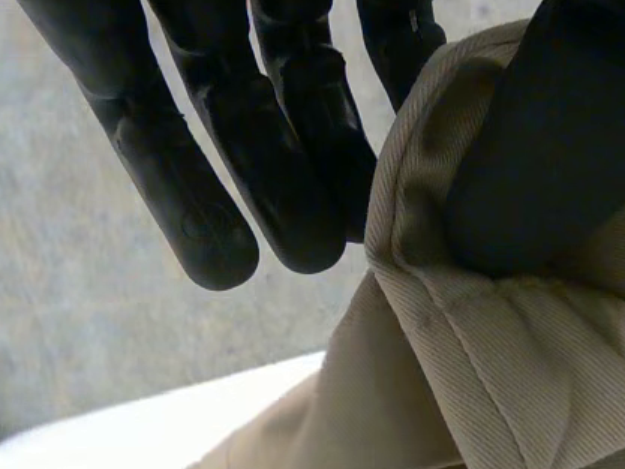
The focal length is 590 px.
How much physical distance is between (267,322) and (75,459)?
24.8 cm

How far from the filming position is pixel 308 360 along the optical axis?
2.317 ft

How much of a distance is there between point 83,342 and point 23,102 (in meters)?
0.271

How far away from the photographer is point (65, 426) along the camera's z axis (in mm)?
695

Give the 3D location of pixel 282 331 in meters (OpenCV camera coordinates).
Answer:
(-0.035, 0.120, 0.721)

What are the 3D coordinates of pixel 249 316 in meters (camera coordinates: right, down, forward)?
(-0.074, 0.100, 0.716)

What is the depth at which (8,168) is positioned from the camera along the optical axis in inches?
26.71

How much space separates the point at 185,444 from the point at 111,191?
0.965ft

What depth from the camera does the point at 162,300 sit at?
0.707 metres

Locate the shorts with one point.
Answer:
(600, 409)

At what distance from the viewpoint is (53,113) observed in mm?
674

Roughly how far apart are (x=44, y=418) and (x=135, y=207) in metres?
0.276

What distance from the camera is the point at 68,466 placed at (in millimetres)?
585

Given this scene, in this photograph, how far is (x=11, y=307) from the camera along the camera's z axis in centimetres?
69.8

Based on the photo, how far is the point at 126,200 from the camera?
68.9cm
